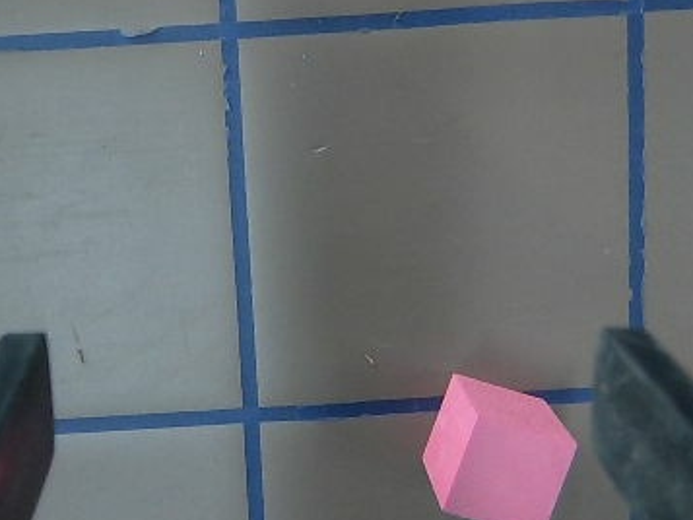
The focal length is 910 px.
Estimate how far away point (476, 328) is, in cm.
55.5
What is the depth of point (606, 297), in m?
0.553
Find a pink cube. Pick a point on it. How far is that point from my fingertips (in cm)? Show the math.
Where the fingertips would meet: at (321, 347), depth ≈ 15.9 cm
Pink cube: at (497, 458), depth ≈ 49.4 cm
Forward = object depth - fingertip depth = 49.4 - 15.9 = 33.5 cm
Right of the fingertips ≈ 12.0 cm
Down from the fingertips ≈ 14.2 cm
Distance = sqrt(forward^2 + right^2 + down^2) = sqrt(33.5^2 + 12.0^2 + 14.2^2) = 38.3 cm
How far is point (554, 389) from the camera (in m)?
0.561
